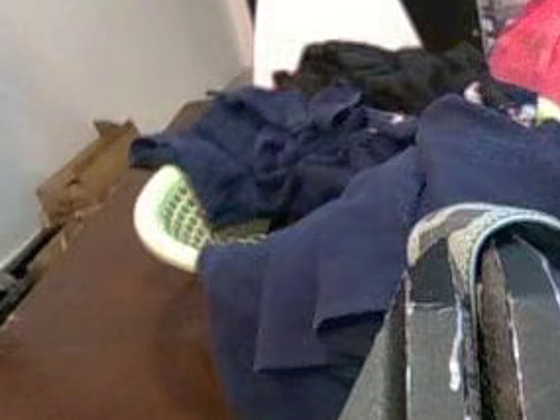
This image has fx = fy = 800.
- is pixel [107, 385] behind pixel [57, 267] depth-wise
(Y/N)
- N
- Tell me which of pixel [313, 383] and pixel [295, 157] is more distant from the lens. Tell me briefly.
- Of pixel [313, 383] and pixel [295, 157], the more remote from the camera is pixel [295, 157].
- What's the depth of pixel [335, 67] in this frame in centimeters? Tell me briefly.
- The distance between the lens and pixel [335, 67] is 63.4 centimeters.
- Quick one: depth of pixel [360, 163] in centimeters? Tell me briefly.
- In camera coordinates, pixel [360, 163] has a depth of 55.8 centimeters.
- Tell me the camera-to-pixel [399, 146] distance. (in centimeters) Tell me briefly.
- Pixel [399, 146] lies at roughly 54.6 centimeters from the camera.
